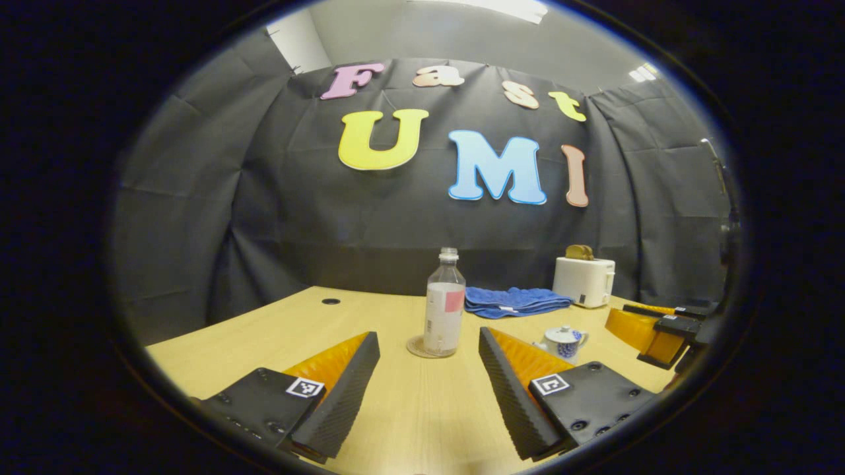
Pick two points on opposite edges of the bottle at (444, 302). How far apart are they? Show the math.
Actual size ≈ 6.2 cm
Edge pixels: (425, 300), (464, 304)
Size in pixels = √((464 − 425)² + (304 − 300)²) = 39 px
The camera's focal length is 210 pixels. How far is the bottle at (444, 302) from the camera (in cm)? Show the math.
Depth = focal length × actual size / size in pixels = 210 × 6.2 / 39 = 33.4 cm
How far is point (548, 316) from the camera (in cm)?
49.6
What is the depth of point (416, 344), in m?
0.365
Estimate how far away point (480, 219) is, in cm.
72.3
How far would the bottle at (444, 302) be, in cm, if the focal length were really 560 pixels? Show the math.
Depth = focal length × actual size / size in pixels = 560 × 6.2 / 39 = 89.0 cm
